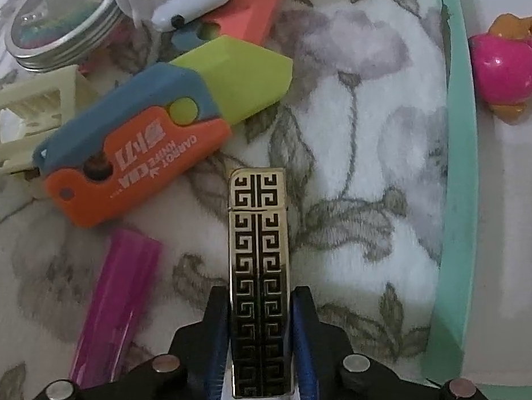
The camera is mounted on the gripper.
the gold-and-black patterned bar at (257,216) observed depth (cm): 11.7
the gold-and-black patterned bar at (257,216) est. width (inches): 0.7
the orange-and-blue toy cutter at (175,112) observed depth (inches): 4.8
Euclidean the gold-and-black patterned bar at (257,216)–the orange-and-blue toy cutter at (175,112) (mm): 47
